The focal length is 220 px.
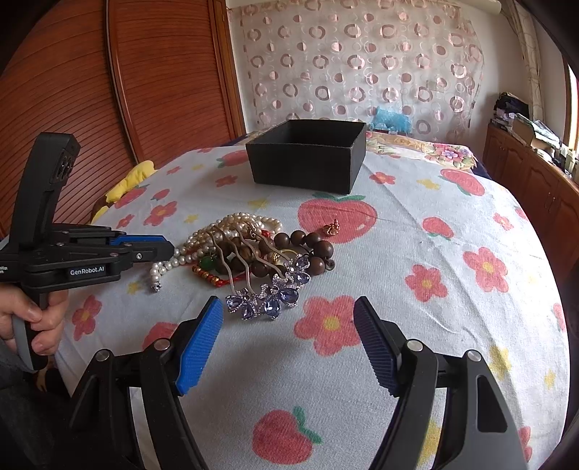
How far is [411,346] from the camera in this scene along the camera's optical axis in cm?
7.0

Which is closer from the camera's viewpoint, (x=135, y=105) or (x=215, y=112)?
(x=135, y=105)

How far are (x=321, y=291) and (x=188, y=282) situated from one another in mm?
109

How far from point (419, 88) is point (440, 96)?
0.639 ft

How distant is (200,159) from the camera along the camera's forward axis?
0.41 m

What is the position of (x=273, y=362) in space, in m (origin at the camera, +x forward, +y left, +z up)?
(0.120, 0.009, -0.071)

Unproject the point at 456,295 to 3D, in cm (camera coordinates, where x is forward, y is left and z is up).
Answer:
(13.0, -12.7, -3.9)

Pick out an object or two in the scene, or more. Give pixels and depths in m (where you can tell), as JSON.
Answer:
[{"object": "open black box", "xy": [304, 169], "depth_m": 0.240}, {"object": "wooden wardrobe", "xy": [163, 72], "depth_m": 0.690}, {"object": "small gold earring", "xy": [332, 227], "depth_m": 0.194}, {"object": "pearl necklace", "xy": [188, 249]}, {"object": "yellow plush toy", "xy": [133, 177], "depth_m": 0.550}, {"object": "flowered bedsheet", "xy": [415, 231], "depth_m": 0.185}]

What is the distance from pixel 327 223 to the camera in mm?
208

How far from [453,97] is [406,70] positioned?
0.47 metres

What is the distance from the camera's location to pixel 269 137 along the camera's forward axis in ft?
0.94

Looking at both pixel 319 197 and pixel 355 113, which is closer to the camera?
pixel 319 197

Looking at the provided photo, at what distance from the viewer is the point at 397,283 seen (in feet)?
0.49

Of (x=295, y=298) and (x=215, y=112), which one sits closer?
(x=295, y=298)

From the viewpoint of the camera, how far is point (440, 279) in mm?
144

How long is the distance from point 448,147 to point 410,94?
0.84m

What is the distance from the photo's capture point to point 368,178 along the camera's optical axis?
264 millimetres

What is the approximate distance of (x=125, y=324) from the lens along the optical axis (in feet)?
0.47
